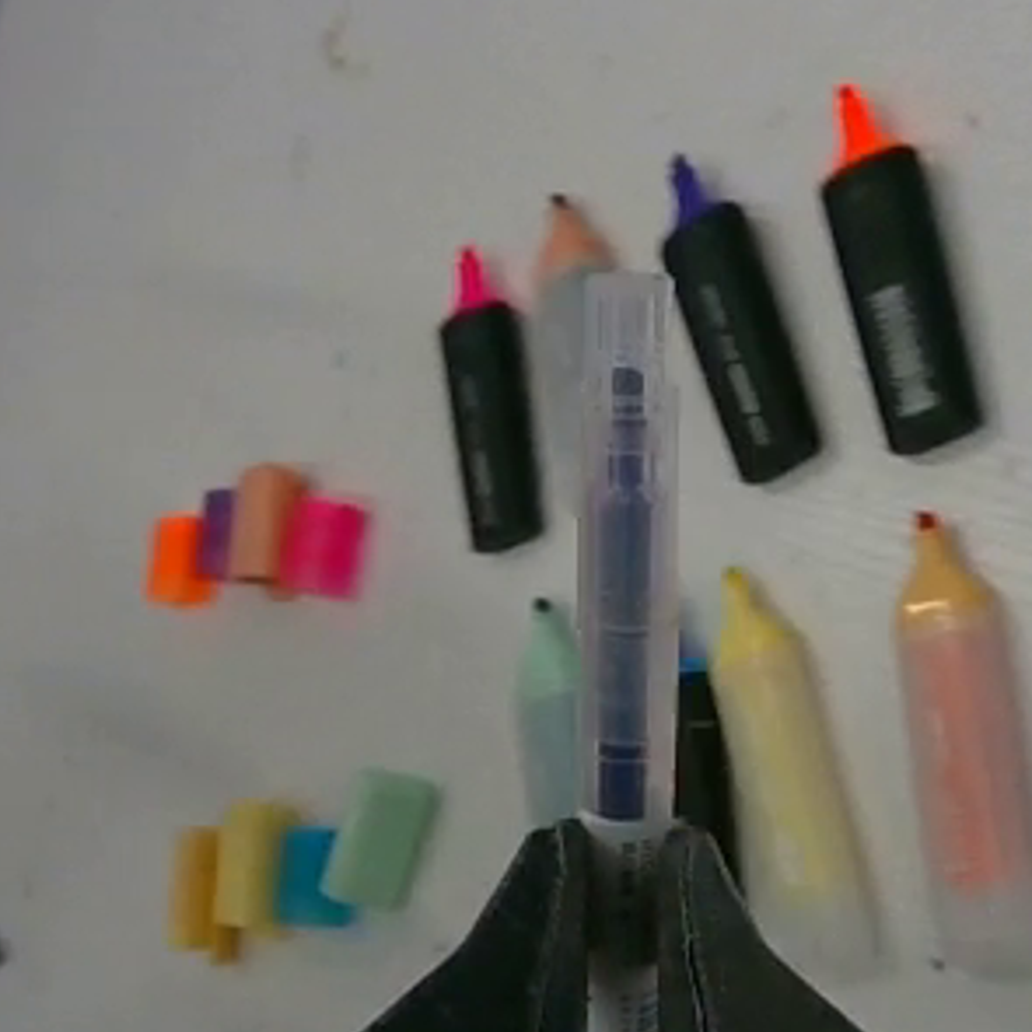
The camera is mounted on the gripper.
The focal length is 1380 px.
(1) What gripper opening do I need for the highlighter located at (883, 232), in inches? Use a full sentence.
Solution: To fit around the highlighter located at (883, 232), the fingers should spread 1 inch.
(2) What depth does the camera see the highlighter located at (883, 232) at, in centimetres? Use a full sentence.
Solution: From the viewpoint of this photo, the highlighter located at (883, 232) is 33 centimetres away.
